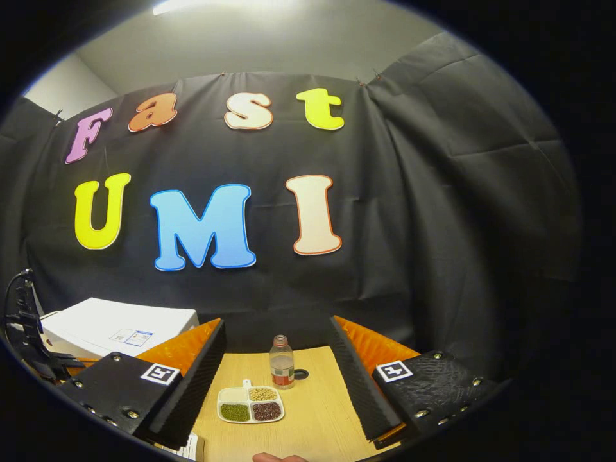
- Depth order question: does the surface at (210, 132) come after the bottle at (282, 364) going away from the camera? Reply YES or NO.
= YES
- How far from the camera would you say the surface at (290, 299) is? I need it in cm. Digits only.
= 66.4
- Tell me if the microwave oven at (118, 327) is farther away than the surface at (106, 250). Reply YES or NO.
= NO
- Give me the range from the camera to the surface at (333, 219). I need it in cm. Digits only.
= 72.4
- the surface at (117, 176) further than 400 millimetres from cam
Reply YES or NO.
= YES
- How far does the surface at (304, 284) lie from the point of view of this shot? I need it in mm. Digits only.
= 680
